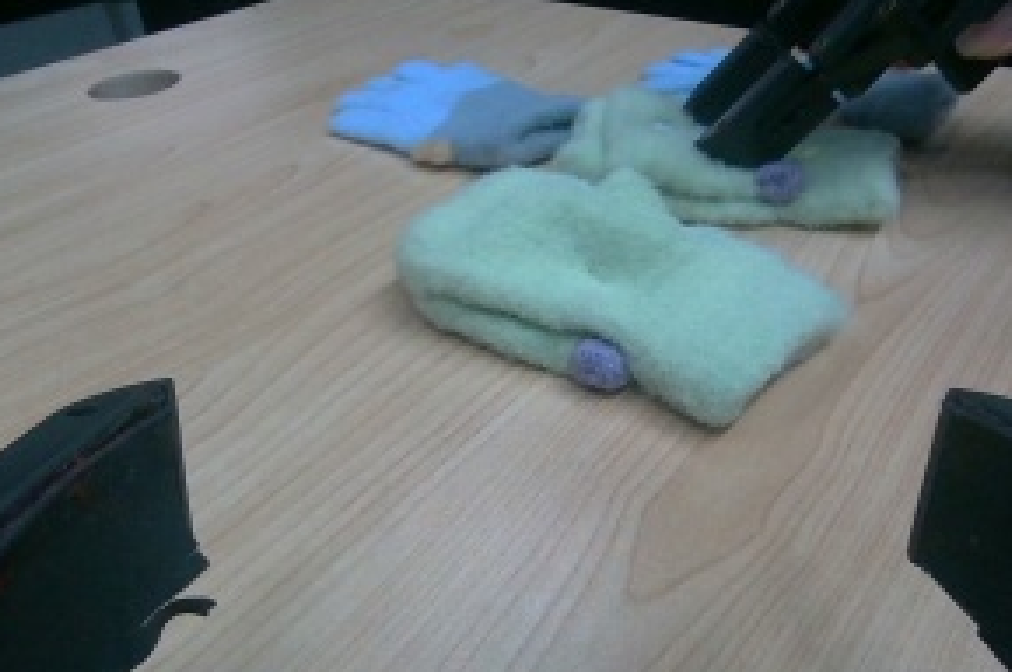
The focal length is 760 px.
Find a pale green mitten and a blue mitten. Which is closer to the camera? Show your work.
Pale green mitten: at (555, 264), depth ~ 20.7 cm
Blue mitten: at (446, 113), depth ~ 32.3 cm
Comparison: 20.7 < 32.3
Answer: pale green mitten
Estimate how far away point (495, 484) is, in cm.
17.5
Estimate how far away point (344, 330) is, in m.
0.225
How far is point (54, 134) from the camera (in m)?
0.365
